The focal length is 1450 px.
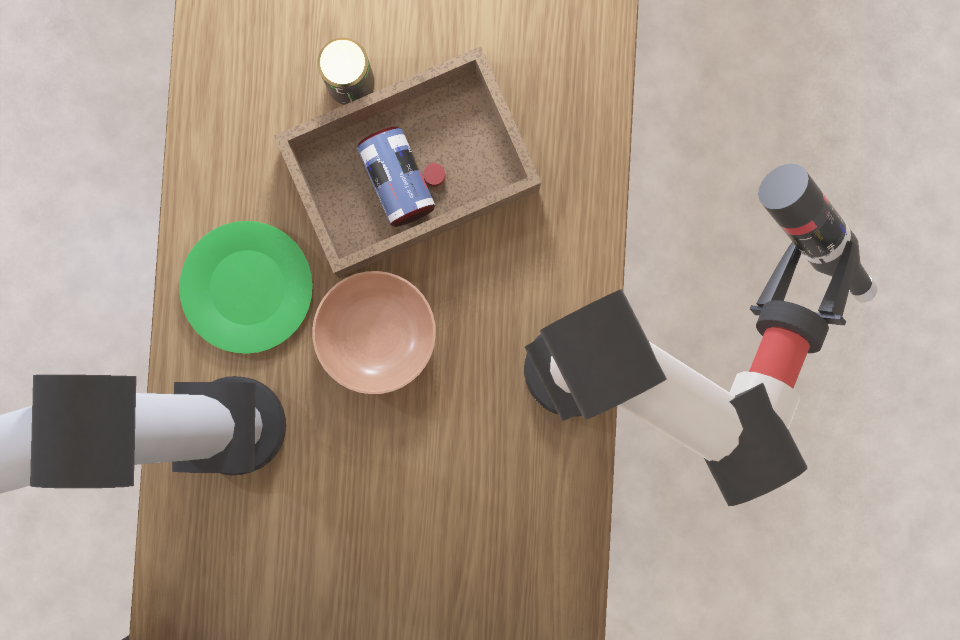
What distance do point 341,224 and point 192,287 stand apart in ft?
0.72

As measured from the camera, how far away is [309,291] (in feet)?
6.47

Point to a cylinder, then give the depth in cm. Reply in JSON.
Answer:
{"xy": [434, 174], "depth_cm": 197.3}

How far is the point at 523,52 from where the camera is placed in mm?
2008

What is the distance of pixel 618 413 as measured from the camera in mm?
2869

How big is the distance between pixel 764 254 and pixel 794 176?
51.51 inches

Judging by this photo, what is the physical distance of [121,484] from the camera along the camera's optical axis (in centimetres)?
142.3

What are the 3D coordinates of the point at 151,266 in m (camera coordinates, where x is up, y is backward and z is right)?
(0.107, -2.889, -0.654)

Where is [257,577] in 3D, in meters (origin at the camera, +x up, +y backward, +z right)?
(-0.349, -1.964, -0.301)

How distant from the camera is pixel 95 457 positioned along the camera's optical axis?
140.4 centimetres

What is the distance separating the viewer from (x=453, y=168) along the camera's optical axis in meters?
2.00

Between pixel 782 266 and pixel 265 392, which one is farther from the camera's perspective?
pixel 265 392

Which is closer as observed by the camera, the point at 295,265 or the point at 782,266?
the point at 782,266

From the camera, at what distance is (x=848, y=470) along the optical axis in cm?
286.1

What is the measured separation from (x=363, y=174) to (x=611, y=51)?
15.08 inches

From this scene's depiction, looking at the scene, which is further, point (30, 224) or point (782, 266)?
point (30, 224)

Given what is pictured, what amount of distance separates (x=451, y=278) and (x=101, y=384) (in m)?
0.68

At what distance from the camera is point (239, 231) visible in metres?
1.98

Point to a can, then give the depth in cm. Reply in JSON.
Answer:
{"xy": [395, 176], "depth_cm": 192.8}
